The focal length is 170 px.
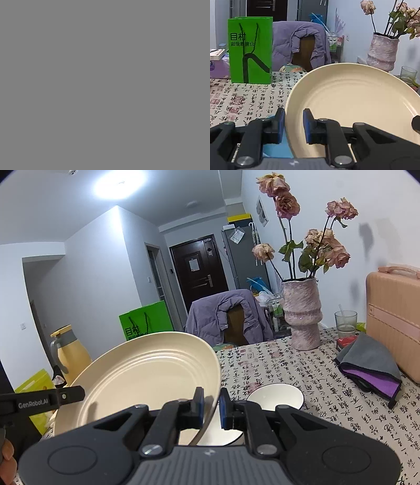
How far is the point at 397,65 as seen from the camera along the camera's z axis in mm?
1094

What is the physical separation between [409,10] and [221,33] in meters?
3.119

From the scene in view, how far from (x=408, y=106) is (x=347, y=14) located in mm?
2086

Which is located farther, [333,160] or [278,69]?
[278,69]

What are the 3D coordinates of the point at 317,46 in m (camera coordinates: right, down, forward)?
(0.019, -0.306, 1.321)

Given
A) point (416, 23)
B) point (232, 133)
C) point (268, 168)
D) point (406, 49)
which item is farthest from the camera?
point (406, 49)

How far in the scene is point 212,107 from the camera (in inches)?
19.36

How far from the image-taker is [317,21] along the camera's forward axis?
260.9 centimetres

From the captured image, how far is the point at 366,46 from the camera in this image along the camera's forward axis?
5.194ft

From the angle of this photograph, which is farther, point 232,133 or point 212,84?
point 212,84

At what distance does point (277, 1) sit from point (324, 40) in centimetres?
383.5

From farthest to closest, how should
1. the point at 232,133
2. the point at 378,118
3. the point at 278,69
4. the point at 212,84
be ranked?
1. the point at 278,69
2. the point at 212,84
3. the point at 378,118
4. the point at 232,133

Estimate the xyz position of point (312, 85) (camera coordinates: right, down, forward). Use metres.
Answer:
(-0.003, 0.000, 0.208)

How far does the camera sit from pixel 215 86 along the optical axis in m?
0.592

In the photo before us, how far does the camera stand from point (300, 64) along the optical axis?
1.378 meters

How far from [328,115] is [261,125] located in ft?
0.372

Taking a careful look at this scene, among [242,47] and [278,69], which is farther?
[278,69]

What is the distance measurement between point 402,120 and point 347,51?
1.953 meters

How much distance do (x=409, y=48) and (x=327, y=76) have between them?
3.197ft

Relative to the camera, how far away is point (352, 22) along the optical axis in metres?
1.924

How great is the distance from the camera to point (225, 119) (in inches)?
17.81

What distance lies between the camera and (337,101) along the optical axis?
0.694 feet

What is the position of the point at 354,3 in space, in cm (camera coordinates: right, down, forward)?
(50.5, -96.8, 180.7)
